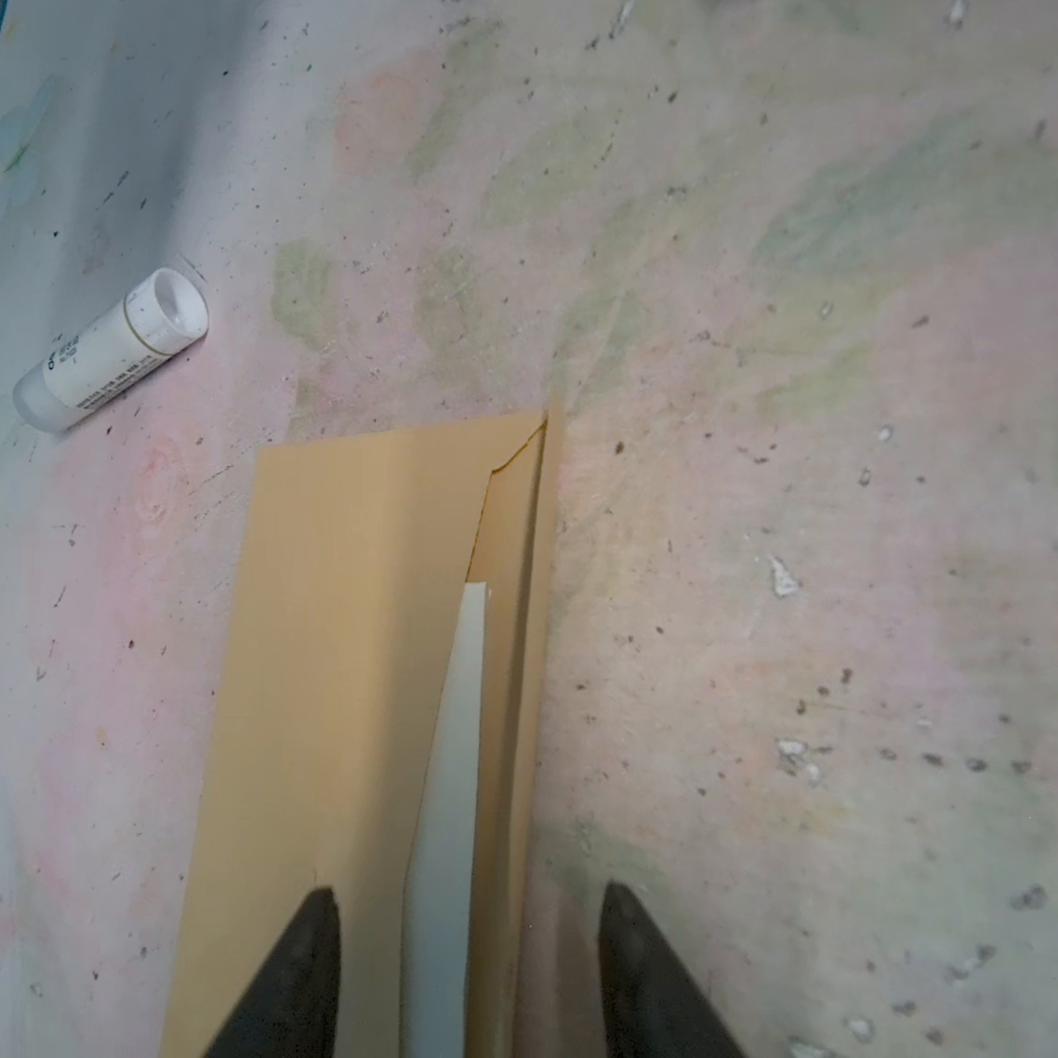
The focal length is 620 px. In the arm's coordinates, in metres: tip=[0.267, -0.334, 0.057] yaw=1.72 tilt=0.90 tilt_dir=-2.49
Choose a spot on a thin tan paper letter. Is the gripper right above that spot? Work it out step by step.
Thin tan paper letter: pixel (461, 716)
Where the gripper would land: (575, 865)
Gap right in the image ≈ -0.027 m
Gap up in the image ≈ 0.029 m
Image right, in the arm's axes = (cos(yaw), sin(yaw)) = (cos(1.72), sin(1.72)) = (-0.149, 0.989)
Image up, in the arm's axes = (-sin(yaw), cos(yaw)) = (-0.989, -0.149)
Move = gap right * image right + gap up * image up = -0.027 * (-0.149, 0.989) + 0.029 * (-0.989, -0.149) = (-0.025, -0.031) m
Target = tip + move = (0.267, -0.334) + (-0.025, -0.031) = (0.242, -0.365) m
Distance to move = sqrt((-0.025)^2 + (-0.031)^2) = 0.040 m
Lined up (within 0.02 m)? 0.040 >= 0.02, so no
